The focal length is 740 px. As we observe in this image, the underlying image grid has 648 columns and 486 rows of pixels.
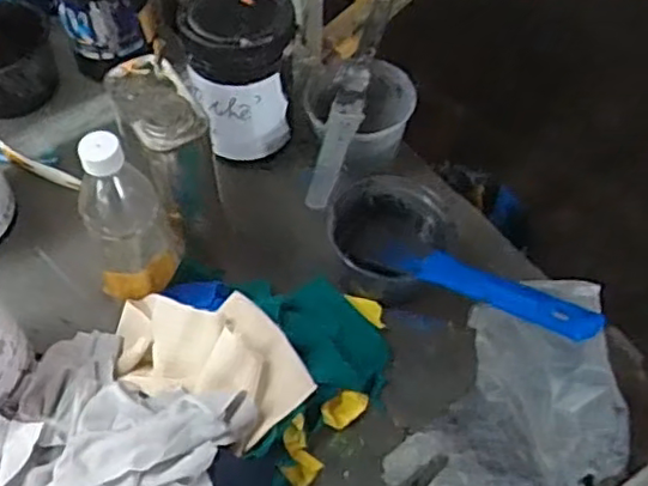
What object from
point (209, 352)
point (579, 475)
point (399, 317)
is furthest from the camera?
point (399, 317)

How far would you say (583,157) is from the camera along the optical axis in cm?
182.7

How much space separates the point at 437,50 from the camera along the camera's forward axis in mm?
2262

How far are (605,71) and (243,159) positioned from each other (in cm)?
135.7

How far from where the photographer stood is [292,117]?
30.64 inches

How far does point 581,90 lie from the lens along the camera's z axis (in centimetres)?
188.1

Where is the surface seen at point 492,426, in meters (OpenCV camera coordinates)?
(0.136, 0.148, 0.603)

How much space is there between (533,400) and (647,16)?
1.449 meters

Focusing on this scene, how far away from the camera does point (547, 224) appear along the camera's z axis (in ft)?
6.147

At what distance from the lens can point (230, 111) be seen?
710mm

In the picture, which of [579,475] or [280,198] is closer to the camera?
[579,475]

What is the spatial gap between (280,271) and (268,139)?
13.6 cm

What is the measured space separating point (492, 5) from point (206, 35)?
1.650 m

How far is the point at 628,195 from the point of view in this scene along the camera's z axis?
5.614ft

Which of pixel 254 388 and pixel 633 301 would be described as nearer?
pixel 254 388

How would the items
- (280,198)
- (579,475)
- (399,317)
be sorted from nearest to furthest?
1. (579,475)
2. (399,317)
3. (280,198)

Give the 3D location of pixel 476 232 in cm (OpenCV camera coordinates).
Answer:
(14.6, -1.0, 71.7)

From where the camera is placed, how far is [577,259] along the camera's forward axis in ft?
5.837

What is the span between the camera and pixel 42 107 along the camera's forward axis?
81.9 cm

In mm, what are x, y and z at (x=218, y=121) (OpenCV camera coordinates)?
(-104, -119, 722)

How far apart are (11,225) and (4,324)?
0.615ft

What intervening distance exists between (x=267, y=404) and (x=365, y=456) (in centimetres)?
9.4

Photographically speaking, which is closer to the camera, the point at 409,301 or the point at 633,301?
the point at 409,301
